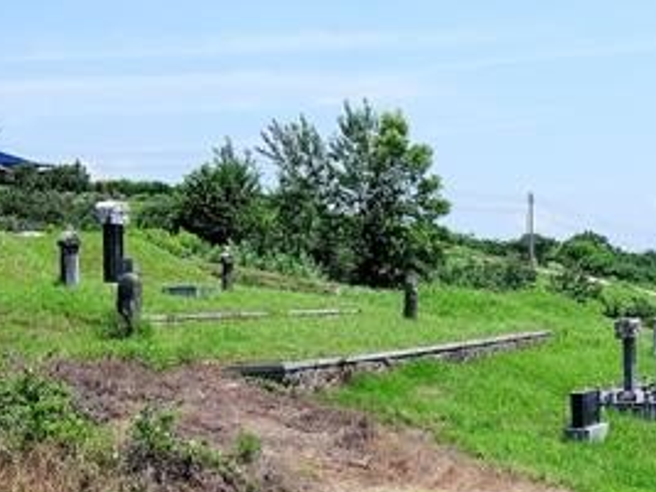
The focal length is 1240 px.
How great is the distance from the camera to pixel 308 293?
2988cm

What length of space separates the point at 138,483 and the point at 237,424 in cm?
229

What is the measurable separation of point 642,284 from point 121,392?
54234 millimetres

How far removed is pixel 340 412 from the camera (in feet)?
55.9

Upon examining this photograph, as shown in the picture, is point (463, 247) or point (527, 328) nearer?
point (527, 328)

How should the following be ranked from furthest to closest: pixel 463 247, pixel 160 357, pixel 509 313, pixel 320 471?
pixel 463 247 → pixel 509 313 → pixel 160 357 → pixel 320 471

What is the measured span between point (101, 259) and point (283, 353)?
970 centimetres

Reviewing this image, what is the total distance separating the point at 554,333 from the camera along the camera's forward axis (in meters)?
26.9

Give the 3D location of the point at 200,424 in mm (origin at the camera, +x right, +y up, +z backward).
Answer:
(-1525, -2145, -14995)

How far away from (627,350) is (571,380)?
188 cm

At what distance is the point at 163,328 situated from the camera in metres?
20.1

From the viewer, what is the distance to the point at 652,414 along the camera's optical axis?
65.1 feet

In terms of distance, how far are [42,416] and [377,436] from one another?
4.72 metres

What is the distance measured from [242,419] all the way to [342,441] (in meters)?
1.33

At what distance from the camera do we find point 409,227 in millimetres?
42860

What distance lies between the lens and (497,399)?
19.5 m

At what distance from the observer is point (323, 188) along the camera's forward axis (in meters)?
44.8

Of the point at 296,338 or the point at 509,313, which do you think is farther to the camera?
the point at 509,313

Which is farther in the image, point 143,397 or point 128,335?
point 128,335

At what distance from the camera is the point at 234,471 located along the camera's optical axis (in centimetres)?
1383

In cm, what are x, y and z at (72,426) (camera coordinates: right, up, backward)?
(-274, -195, -1353)

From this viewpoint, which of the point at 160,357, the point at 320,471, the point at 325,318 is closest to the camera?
the point at 320,471

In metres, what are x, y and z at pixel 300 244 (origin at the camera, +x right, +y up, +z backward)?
(-0.90, 0.03, -42.37)
